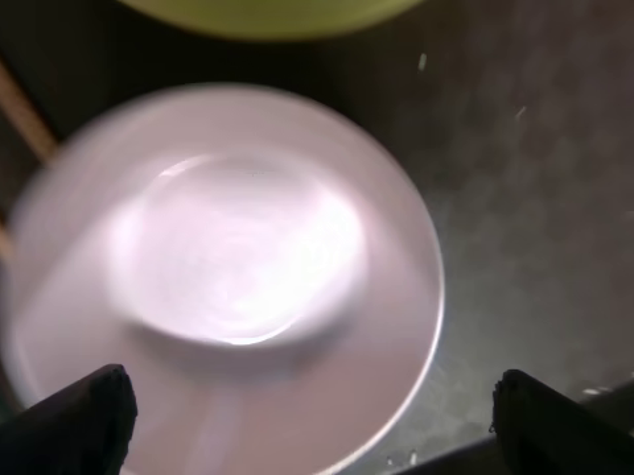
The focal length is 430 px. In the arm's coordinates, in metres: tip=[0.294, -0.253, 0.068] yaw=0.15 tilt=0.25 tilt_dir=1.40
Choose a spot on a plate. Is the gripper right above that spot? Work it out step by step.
Plate: at (222, 265)
Going straight down, the gripper lands at: (297, 288)
Offset right in the picture: about -0.027 m
Offset up in the picture: about 0.009 m
Picture right, in the arm's axes = (cos(yaw), sin(yaw)) = (cos(0.15), sin(0.15)) = (0.989, 0.149)
Picture up, in the arm's axes = (-sin(yaw), cos(yaw)) = (-0.149, 0.989)
Move = offset right * picture right + offset up * picture up = -0.027 * (0.989, 0.149) + 0.009 * (-0.149, 0.989) = (-0.028, 0.005) m
New position = tip + move = (0.294, -0.253) + (-0.028, 0.005) = (0.266, -0.248) m
Length of the move = sqrt((-0.028)^2 + 0.005^2) = 0.028 m
Lined up (within 0.02 m)? 0.028 >= 0.02, so no
